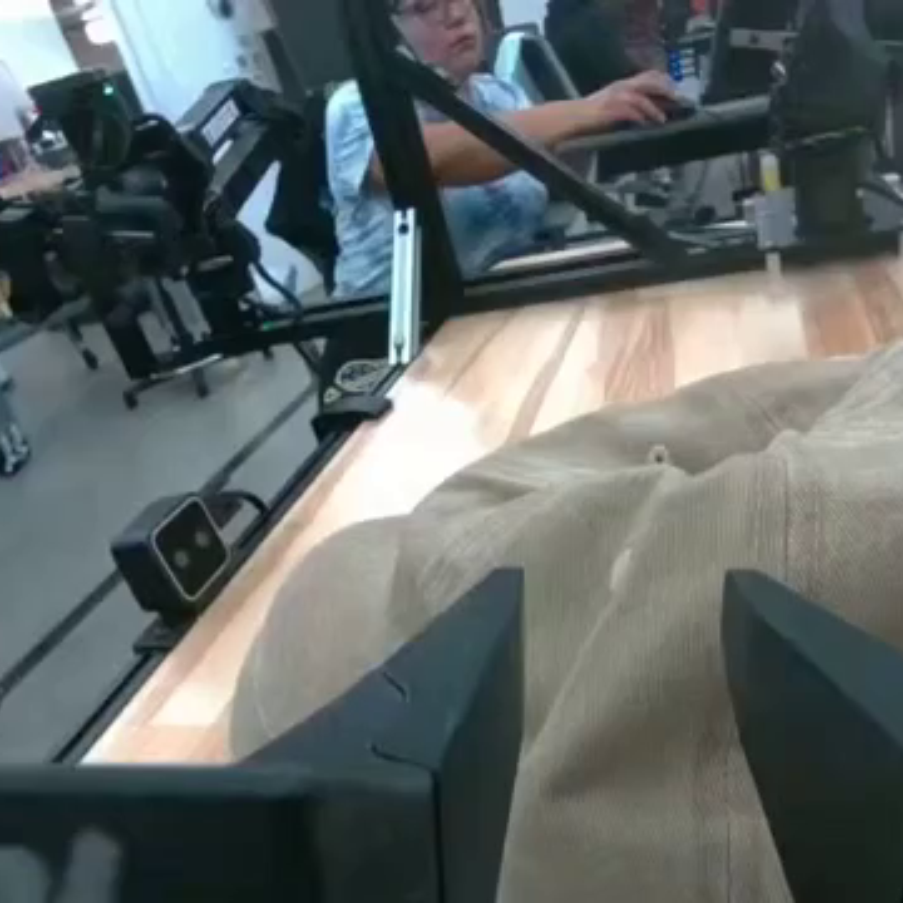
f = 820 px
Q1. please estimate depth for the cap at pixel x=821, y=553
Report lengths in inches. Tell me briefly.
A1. 6 inches from the camera.

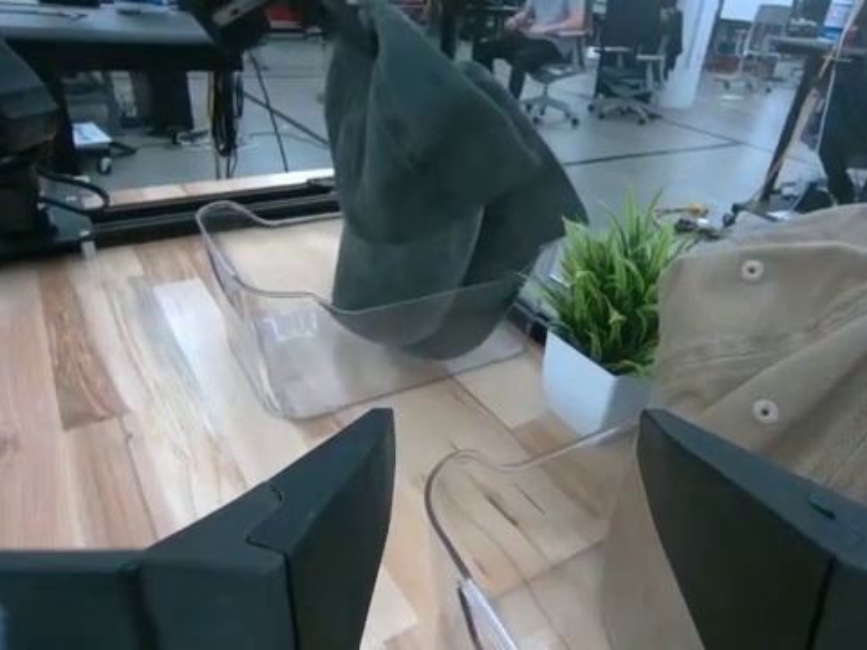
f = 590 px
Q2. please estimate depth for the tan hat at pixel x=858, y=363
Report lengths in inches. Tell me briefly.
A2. 8 inches from the camera.

